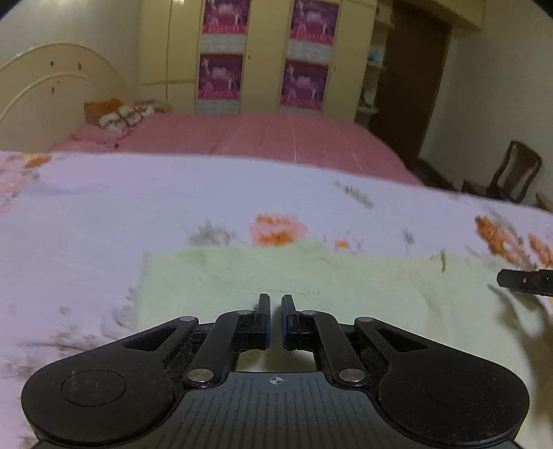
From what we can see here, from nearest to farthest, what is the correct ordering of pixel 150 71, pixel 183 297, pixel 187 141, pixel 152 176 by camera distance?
pixel 183 297
pixel 152 176
pixel 187 141
pixel 150 71

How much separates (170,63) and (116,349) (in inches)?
96.84

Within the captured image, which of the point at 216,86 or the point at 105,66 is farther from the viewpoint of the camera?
the point at 216,86

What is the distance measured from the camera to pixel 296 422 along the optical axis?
1.78 inches

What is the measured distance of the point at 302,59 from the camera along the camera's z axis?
1801 mm

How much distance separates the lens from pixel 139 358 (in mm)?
62

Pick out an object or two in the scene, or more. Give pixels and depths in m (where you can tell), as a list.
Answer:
- pale green cloth [346, 287]: 0.178 m
- floral sheet [86, 207]: 0.213 m
- pink bed [277, 138]: 1.182 m
- chair [515, 173]
- wardrobe [263, 55]: 1.764 m

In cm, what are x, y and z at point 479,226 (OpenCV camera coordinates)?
(29.1, -2.1, 29.2)

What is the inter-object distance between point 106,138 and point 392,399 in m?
1.591

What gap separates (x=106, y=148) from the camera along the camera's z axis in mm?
1026

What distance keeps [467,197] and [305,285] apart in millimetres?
373

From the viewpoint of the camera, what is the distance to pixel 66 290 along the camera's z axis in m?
0.142

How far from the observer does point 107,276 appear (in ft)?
0.529

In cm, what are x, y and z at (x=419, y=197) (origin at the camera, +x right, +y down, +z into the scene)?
(19.8, -6.2, 32.3)

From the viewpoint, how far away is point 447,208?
31.6 cm

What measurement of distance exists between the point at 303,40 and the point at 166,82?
1249 millimetres

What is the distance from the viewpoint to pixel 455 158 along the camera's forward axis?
230.8cm

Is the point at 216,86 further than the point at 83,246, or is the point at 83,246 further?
the point at 216,86
